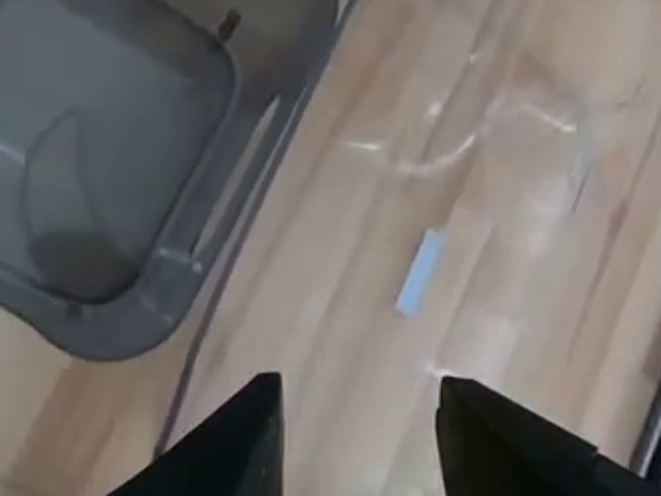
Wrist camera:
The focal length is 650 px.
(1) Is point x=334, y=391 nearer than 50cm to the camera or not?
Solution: yep
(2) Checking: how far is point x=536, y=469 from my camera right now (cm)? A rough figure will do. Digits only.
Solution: 7
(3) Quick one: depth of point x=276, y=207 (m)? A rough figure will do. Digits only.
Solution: 0.27
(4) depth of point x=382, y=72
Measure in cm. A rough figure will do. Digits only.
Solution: 29
